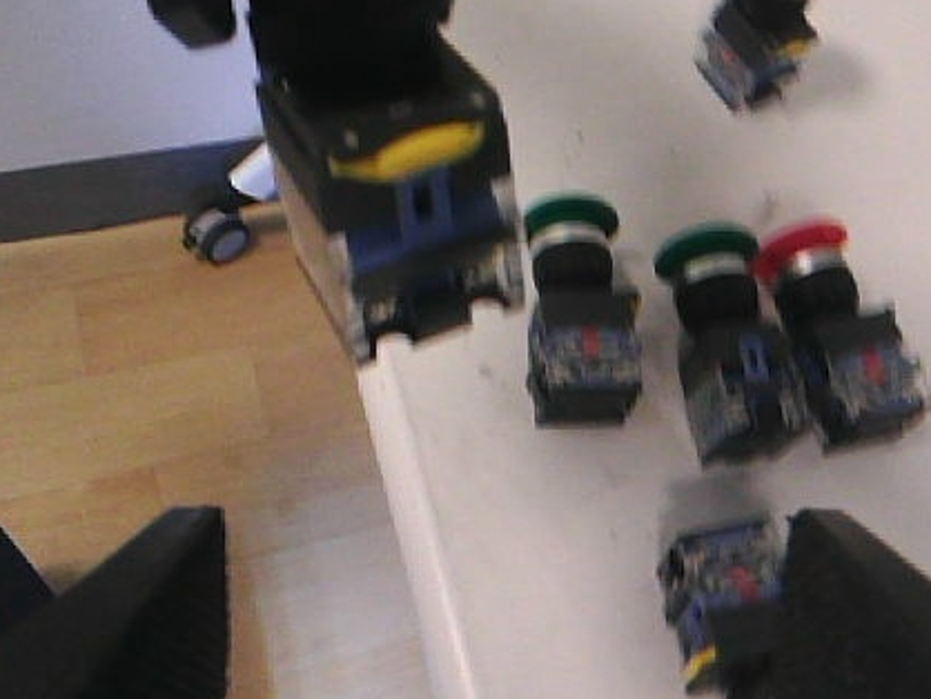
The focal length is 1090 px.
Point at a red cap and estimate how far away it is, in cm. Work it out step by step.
Pixel: (825, 232)
Opposite edges: (755, 269), (838, 222)
Apparent size = sqrt((838 - 755)^2 + (269 - 222)^2) = 95 px
True size: about 3.7 cm
Distance = focal length * true size / apparent size = 1090 * 3.7 / 95 = 42.5 cm
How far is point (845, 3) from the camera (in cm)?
53.4
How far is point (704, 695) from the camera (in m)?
0.352
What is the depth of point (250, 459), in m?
1.186
